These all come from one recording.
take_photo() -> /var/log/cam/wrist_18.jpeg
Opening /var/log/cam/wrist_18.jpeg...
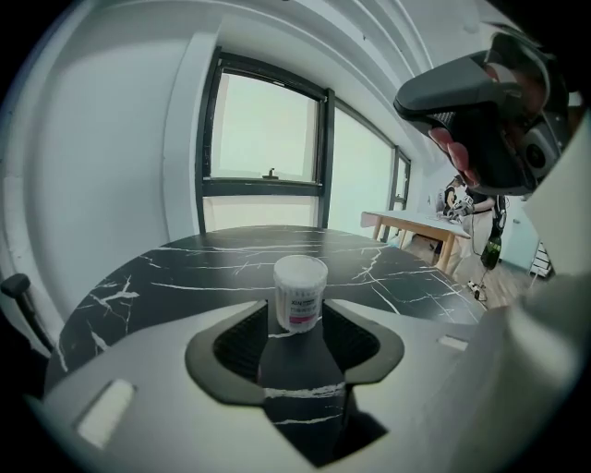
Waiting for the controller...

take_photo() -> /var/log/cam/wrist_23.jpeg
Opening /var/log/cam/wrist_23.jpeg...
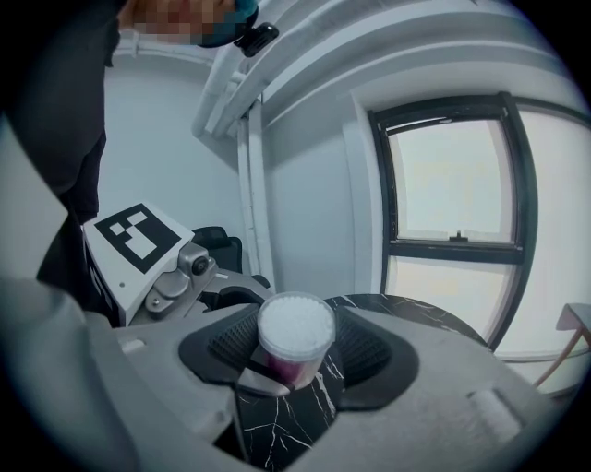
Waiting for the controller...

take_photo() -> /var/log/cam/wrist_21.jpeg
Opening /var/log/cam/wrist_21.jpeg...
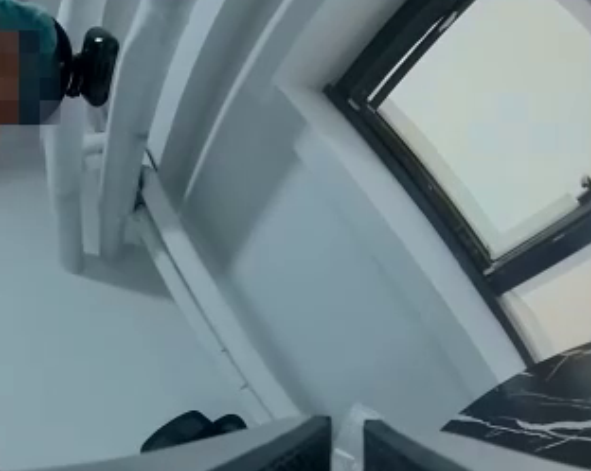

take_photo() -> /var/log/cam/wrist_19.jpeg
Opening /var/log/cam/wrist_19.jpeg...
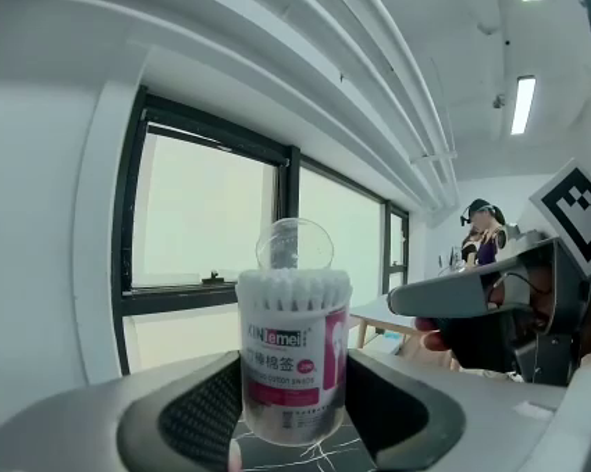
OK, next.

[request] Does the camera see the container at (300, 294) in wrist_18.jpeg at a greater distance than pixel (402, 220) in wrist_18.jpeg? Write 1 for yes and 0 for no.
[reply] 0
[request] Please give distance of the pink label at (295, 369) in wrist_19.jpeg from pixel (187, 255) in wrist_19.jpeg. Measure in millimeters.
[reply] In the real scene, the pink label at (295, 369) in wrist_19.jpeg and pixel (187, 255) in wrist_19.jpeg are separated by 989 millimetres, point to point.
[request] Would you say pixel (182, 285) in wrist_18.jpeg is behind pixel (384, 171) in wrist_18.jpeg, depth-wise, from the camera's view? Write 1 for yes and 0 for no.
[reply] 0
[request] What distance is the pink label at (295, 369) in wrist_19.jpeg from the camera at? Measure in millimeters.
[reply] The z-distance from the camera to the pink label at (295, 369) in wrist_19.jpeg is 79 millimetres.
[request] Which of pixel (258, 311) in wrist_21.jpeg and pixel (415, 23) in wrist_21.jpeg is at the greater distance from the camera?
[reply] Checking pixel (258, 311) in wrist_21.jpeg against pixel (415, 23) in wrist_21.jpeg, the farther from the camera turns out to be pixel (258, 311) in wrist_21.jpeg.
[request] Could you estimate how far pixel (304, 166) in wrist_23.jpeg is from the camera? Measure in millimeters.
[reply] The range from the camera to pixel (304, 166) in wrist_23.jpeg is 811 millimetres.
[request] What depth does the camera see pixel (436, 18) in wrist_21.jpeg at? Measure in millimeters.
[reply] The range from the camera to pixel (436, 18) in wrist_21.jpeg is 726 millimetres.
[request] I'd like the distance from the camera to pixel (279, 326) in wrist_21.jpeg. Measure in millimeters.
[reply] The distance from the camera to pixel (279, 326) in wrist_21.jpeg is 1087 millimetres.
